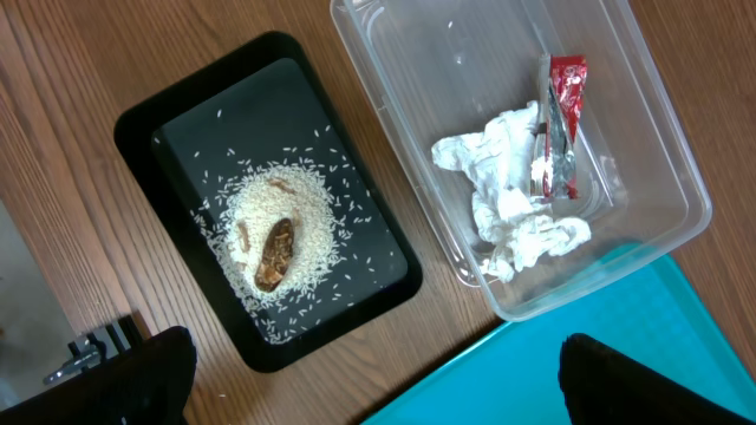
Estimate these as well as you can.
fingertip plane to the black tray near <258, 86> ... 12.3 inches
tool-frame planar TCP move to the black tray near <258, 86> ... left 4.6 inches; up 0.8 inches
